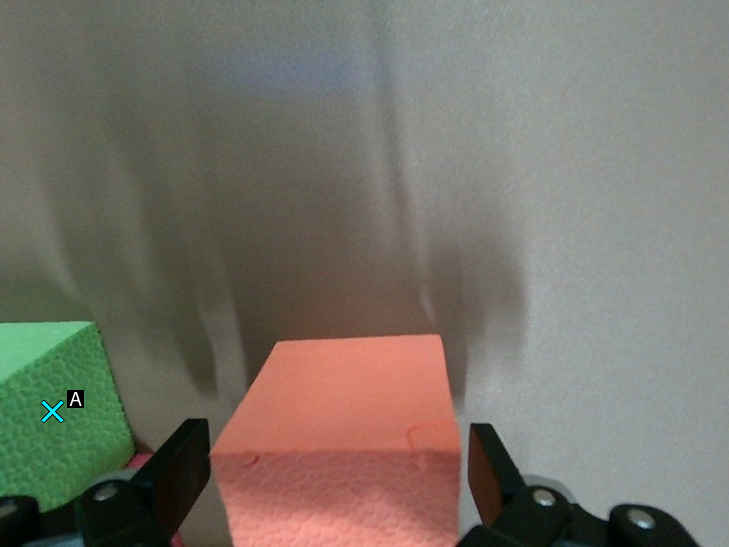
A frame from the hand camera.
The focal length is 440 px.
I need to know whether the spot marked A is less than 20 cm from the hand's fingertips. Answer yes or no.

Yes

